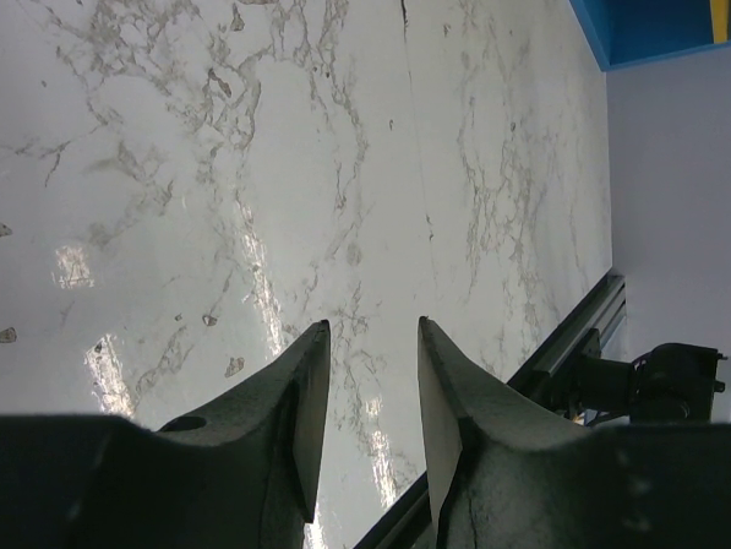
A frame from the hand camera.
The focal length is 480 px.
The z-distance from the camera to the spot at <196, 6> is 19.3 centimetres.
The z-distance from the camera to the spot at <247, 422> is 7.5 centimetres.
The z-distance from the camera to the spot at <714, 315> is 74.0 centimetres.
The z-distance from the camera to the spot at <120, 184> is 17.3 centimetres.
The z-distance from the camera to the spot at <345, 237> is 26.6 centimetres.
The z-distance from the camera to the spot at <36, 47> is 15.2 centimetres.
